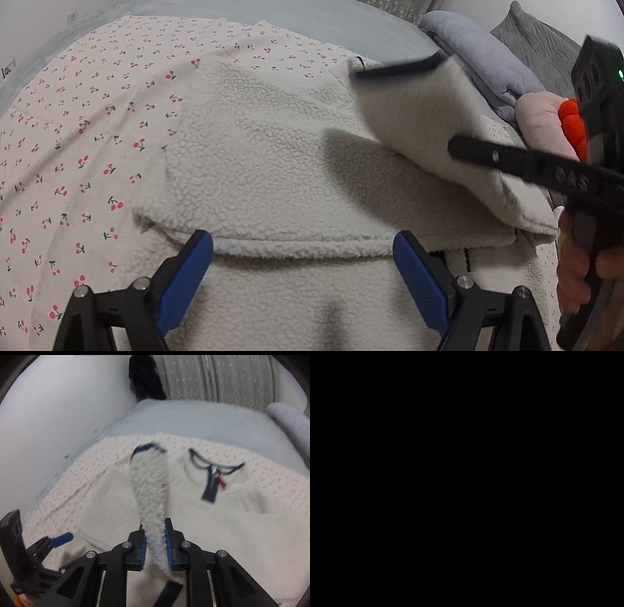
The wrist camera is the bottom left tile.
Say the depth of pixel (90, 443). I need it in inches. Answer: 25 in
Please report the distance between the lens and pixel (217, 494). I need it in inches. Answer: 9 in
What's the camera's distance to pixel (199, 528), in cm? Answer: 20 cm
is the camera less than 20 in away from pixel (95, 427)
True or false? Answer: false
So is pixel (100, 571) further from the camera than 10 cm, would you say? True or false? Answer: false
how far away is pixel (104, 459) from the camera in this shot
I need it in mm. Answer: 417 mm
